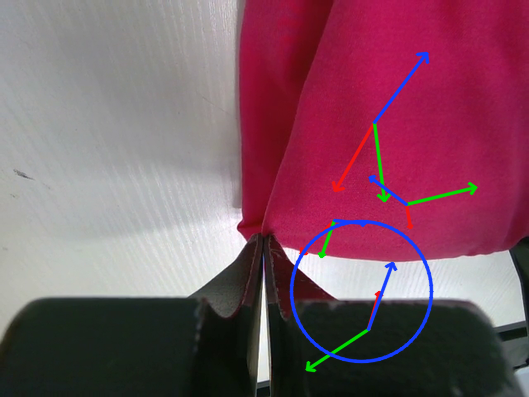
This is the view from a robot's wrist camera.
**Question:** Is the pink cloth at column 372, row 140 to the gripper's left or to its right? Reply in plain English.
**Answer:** To grasp the pink cloth at column 372, row 140, the jaws have to slide right.

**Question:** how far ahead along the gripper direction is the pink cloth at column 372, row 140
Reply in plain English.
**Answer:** Along the gripper's pointing direction, the pink cloth at column 372, row 140 lies ahead of the fingertips by 1.1 cm.

